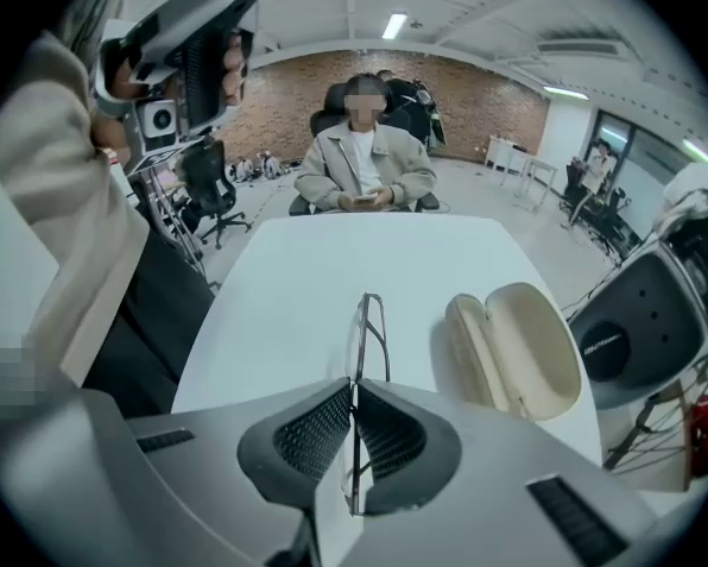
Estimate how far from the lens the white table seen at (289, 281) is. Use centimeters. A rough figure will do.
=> 28 centimeters
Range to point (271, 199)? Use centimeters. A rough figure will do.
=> 231 centimeters
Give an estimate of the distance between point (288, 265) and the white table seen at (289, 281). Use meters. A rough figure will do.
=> 0.04 meters
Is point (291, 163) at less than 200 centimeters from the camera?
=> no
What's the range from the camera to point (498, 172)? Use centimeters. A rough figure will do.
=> 302 centimeters
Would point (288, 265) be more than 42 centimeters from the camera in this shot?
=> no
